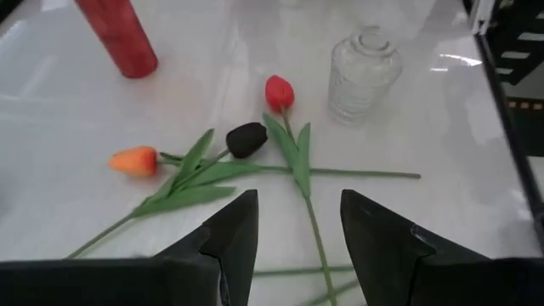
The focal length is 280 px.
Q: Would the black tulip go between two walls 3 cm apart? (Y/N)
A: N
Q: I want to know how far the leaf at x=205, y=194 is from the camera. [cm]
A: 27.3 cm
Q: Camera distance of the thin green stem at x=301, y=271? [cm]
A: 25.1 cm
